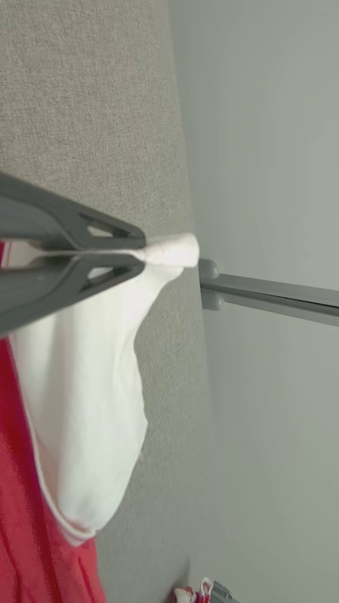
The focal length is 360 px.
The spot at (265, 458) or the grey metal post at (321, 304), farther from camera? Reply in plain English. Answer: The spot at (265, 458), it's more distant.
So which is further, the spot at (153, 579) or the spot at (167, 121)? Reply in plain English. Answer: The spot at (153, 579) lies farther out.
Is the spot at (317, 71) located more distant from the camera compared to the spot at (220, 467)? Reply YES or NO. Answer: NO.
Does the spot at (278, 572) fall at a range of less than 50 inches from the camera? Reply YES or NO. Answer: YES.
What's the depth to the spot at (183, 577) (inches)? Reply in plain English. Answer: Maybe 18.5 inches.
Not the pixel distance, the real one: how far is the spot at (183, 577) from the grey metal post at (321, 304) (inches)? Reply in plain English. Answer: About 17.2 inches apart.
